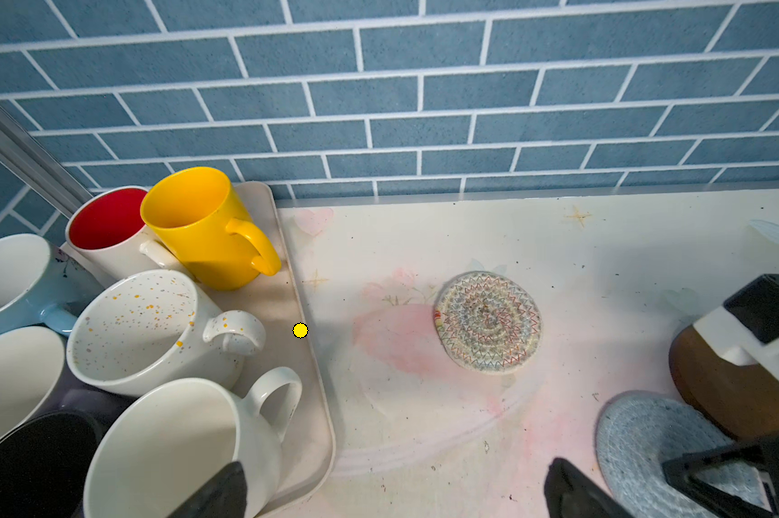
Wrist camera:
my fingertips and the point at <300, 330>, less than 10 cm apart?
no

